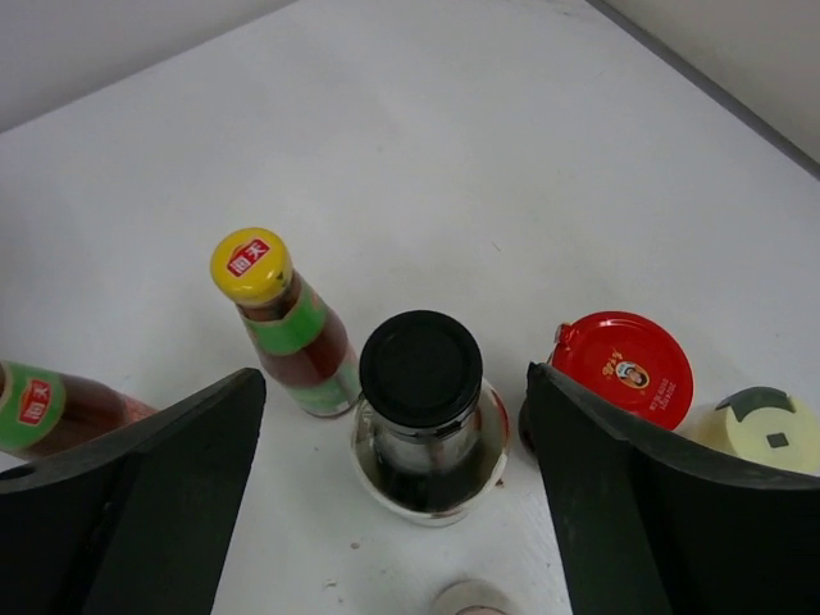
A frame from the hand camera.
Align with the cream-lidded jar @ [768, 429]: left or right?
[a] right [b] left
[a]
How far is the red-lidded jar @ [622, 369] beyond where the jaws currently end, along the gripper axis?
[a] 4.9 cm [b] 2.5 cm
[a]
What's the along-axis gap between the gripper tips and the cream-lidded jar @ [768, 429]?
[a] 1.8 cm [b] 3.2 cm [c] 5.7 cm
[b]
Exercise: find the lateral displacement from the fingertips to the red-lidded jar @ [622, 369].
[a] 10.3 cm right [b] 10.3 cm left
[a]
